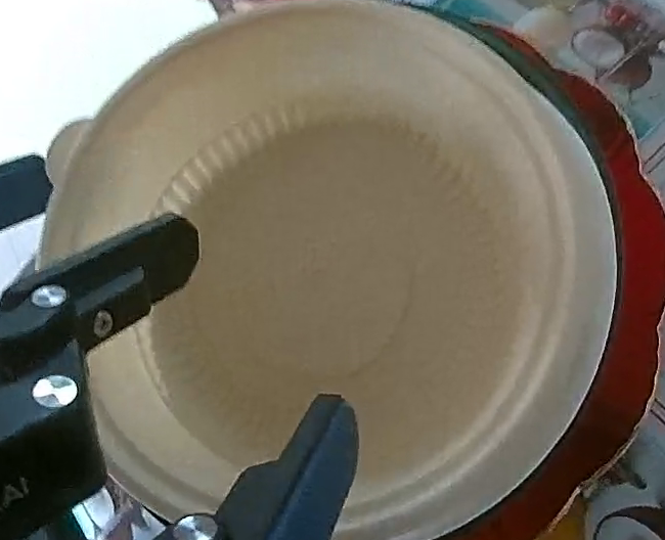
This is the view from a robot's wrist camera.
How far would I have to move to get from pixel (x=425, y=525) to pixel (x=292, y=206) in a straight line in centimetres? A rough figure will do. 10 cm
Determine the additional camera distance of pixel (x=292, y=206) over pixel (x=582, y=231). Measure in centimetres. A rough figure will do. 5 cm
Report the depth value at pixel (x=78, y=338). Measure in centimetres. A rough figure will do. 11 cm
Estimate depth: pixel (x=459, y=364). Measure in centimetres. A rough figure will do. 16 cm
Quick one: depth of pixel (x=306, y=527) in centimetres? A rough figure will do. 9 cm
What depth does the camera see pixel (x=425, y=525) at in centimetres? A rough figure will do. 13 cm
